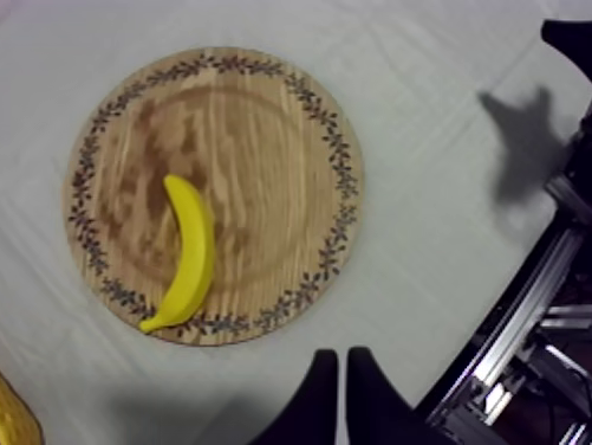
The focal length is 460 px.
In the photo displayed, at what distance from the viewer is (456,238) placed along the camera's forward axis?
0.462m

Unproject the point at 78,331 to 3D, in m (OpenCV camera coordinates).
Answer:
(-0.235, 0.116, 0.442)

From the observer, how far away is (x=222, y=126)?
481mm

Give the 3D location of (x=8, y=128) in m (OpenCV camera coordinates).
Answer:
(-0.361, -0.116, 0.480)

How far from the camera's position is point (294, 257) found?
1.485 ft

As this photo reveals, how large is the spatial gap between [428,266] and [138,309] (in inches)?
11.80

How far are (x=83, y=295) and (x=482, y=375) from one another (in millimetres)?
426

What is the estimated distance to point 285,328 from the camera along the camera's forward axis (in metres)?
0.447

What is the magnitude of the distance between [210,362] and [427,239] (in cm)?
25.5

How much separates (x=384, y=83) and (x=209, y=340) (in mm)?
336

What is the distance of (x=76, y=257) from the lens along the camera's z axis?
17.70 inches

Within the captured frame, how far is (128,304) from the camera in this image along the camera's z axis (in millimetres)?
441

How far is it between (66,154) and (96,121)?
2.02 inches

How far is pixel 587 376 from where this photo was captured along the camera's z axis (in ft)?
1.392

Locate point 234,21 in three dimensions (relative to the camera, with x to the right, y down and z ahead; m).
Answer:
(-0.077, -0.240, 0.509)

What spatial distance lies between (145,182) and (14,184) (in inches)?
6.94

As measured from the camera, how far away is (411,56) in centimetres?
50.3

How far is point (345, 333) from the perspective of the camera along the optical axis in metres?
0.445
